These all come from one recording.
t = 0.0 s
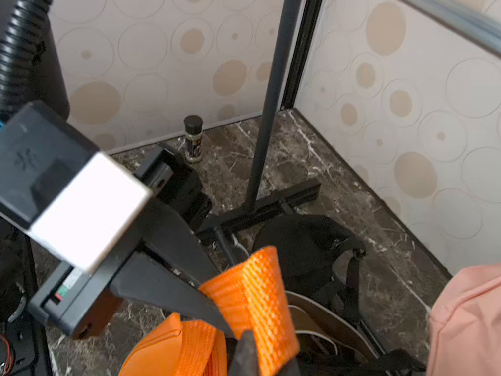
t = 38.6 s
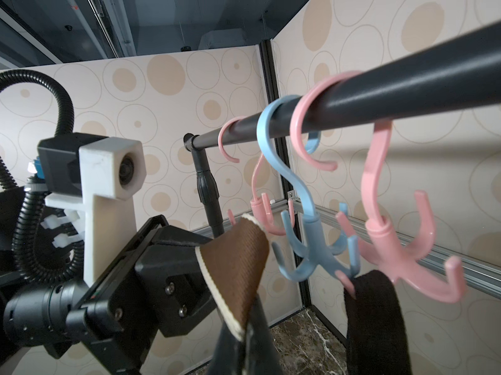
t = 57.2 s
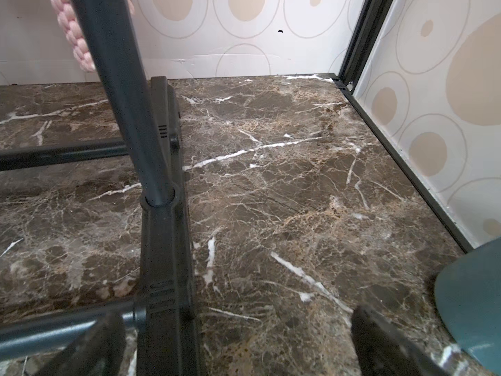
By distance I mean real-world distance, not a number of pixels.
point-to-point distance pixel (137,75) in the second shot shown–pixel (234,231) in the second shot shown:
64.1 centimetres.
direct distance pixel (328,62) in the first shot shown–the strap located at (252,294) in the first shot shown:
87.6 centimetres.
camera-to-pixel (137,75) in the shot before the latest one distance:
57.3 centimetres.
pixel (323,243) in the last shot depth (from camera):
21.9 centimetres.
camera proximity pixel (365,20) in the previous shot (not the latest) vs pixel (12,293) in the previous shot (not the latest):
Pixel (12,293) in the previous shot (not the latest).
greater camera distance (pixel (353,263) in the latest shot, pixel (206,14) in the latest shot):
Pixel (206,14) in the latest shot.
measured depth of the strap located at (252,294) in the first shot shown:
8.8 centimetres.
